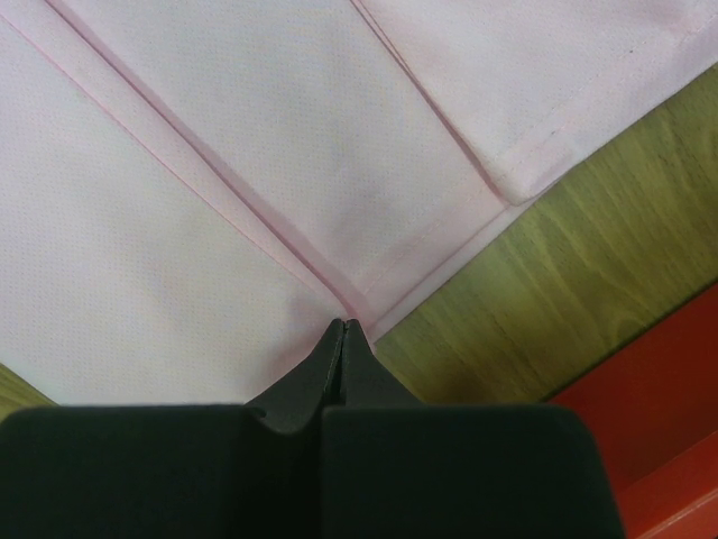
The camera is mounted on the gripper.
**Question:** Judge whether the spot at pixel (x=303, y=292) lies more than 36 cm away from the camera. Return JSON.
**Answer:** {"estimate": false}

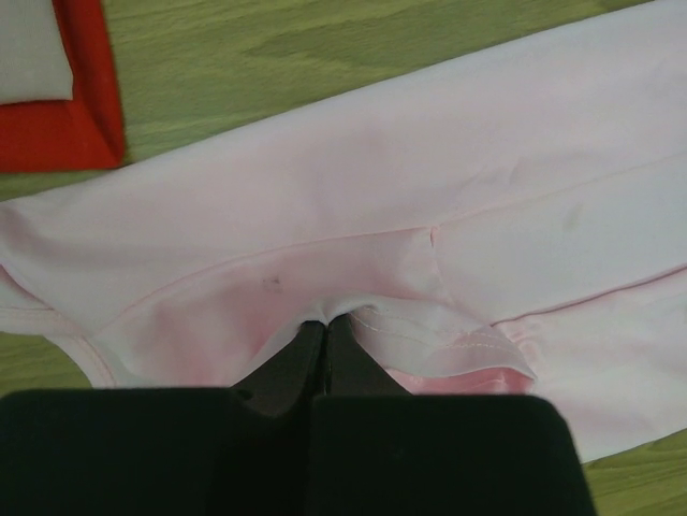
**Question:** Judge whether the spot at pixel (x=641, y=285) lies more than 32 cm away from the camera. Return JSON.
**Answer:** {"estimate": false}

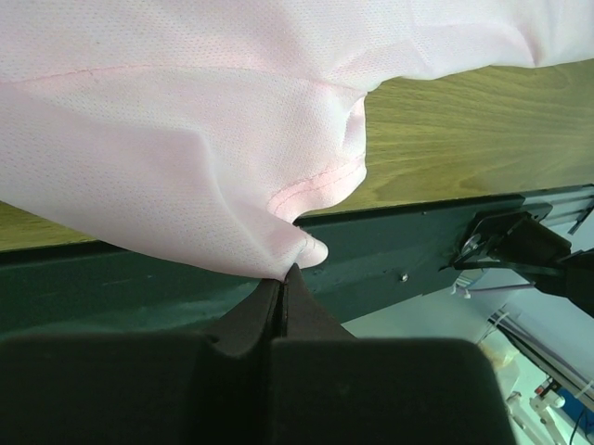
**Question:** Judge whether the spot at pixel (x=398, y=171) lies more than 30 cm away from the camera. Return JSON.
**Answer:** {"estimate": false}

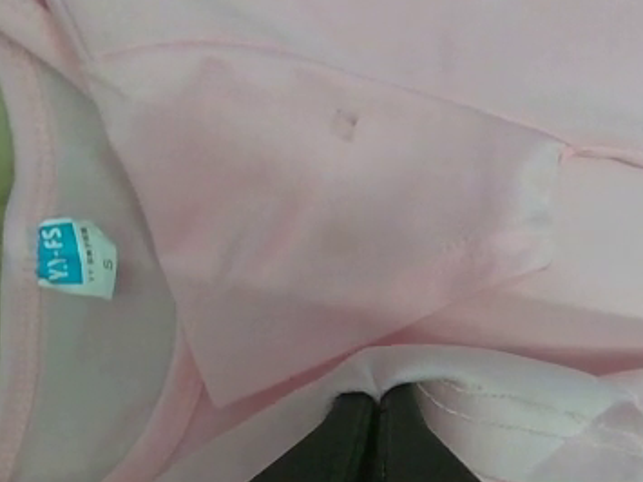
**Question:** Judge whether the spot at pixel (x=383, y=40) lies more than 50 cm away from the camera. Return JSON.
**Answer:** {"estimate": false}

